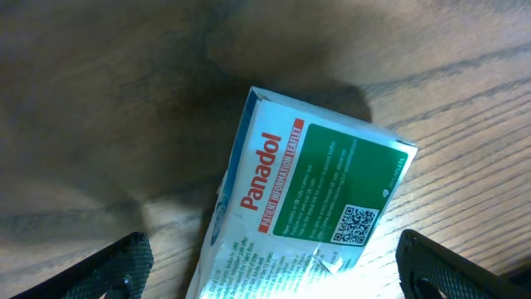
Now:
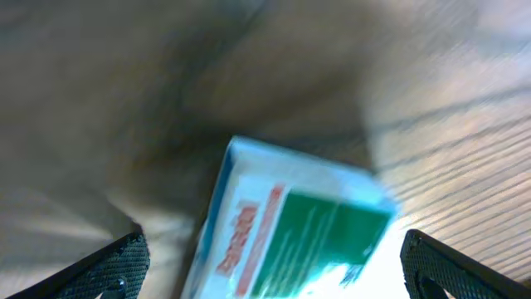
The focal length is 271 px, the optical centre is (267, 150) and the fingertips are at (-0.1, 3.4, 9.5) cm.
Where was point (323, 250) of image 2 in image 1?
[345, 185]
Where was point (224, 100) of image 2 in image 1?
[244, 51]
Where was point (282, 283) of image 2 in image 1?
[303, 223]
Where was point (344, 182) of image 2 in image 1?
[360, 124]
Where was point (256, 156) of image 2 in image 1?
[276, 98]
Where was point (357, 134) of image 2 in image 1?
[369, 87]
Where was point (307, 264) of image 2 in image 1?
[327, 202]
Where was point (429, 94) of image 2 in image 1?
[440, 48]
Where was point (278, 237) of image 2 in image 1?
[300, 169]
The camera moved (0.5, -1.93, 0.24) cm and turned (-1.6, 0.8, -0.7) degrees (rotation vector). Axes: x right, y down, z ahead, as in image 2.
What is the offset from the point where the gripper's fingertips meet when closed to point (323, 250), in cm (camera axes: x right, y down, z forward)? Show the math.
Same point in image 1: (345, 185)
Lens distortion: small
With the camera's turn undone = (345, 185) rotated by (1.6, -0.8, 0.7) degrees = (340, 178)
Parallax in y = 178 - 250 = -72 px
Pixels from centre = 178 - 150 = 28 px
Depth = (focal length * move down - pixels from centre * move ahead) / parallax = (271 * (-1.93) - 28 * 0.24) / (-72) = (-523.03 - 6.72) / (-72) = -529.75 / (-72) = 7.4 cm
Right of the camera = (x - centre x) * depth / focal length = (323 - 267) * 7.4 / 271 = 1.5 cm
Down from the camera = (y - centre y) * depth / focal length = (250 - 150) * 7.4 / 271 = 2.7 cm
From the fingertips = (right, down, depth) - fingertips = (1.5, 2.7, 7.4) - (-0.1, 3.4, 9.5) = (1.6, -0.7, -2.1) cm
Between the fingers? maybe
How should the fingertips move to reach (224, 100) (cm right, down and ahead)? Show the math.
Same point in image 1: (244, 51)
Lens distortion: small
With the camera's turn undone = (244, 51) rotated by (1.6, -0.8, 0.7) degrees = (241, 42)
Parallax in y = 42 - 100 = -58 px
Pixels from centre = 42 - 150 = -108 px
Depth = (focal length * move down - pixels from centre * move ahead) / parallax = (271 * (-1.93) - (-108) * 0.24) / (-58) = (-523.03 - (-25.92)) / (-58) = -497.11 / (-58) = 8.6 cm
Right of the camera = (x - centre x) * depth / focal length = (224 - 267) * 8.6 / 271 = -1.4 cm
Down from the camera = (y - centre y) * depth / focal length = (100 - 150) * 8.6 / 271 = -1.6 cm
From the fingertips = (right, down, depth) - fingertips = (-1.4, -1.6, 8.6) - (-0.1, 3.4, 9.5) = (-1.3, -5.0, -0.9) cm
Between the fingers? no
